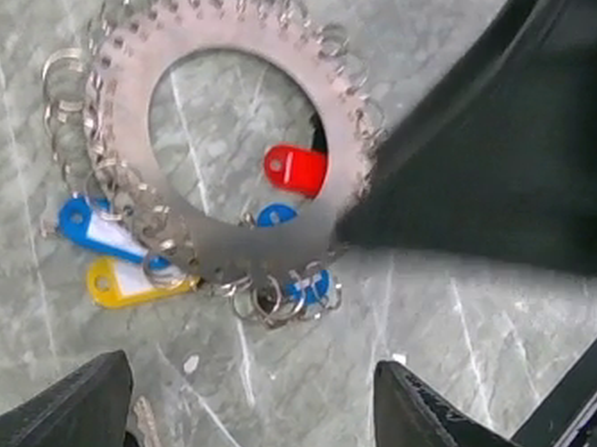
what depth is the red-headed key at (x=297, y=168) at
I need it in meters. 0.331 m
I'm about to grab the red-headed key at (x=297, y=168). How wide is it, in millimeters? 30 mm
